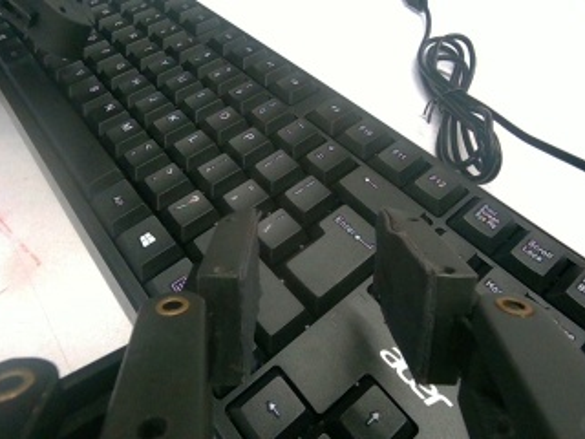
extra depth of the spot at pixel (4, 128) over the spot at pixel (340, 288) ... 77 mm
